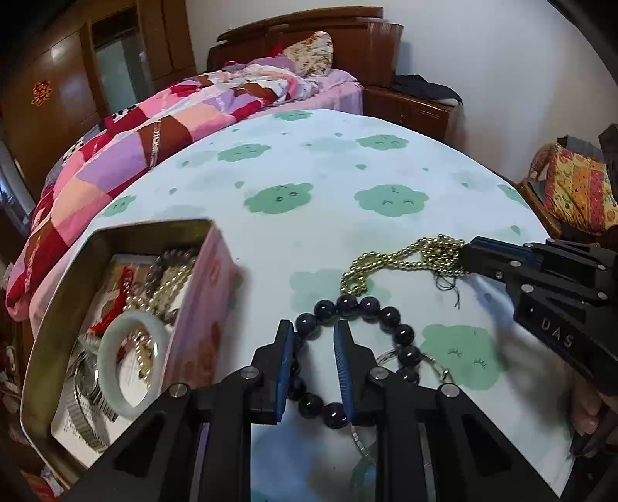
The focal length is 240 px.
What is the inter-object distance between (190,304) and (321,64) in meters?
1.549

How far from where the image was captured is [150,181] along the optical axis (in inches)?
10.40

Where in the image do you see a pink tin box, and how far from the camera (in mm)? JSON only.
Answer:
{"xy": [201, 309], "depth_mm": 116}

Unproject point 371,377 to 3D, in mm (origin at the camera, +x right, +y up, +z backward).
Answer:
(21, -38, -74)

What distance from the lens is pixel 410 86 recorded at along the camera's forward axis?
1.010 m

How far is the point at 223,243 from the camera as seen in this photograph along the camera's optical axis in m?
0.147

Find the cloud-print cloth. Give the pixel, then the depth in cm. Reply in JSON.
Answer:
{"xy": [328, 174], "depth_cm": 23.6}

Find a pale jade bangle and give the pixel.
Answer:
[131,363]

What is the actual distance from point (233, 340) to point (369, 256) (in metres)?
0.111

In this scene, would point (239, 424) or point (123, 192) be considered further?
point (123, 192)

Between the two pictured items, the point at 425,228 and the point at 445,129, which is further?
the point at 445,129

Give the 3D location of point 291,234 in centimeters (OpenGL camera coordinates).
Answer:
(-1.7, 2.5, -19.0)

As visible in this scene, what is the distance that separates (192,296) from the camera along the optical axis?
0.109 m

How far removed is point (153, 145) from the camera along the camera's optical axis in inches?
22.67

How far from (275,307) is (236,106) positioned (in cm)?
97.4

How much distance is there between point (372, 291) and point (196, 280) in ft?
0.356

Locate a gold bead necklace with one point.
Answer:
(398, 259)

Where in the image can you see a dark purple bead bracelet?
[371, 309]

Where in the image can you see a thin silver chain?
(445, 372)

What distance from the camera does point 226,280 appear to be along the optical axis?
0.497ft

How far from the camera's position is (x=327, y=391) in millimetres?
118

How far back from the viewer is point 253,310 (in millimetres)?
152

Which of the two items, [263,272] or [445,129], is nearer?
[263,272]
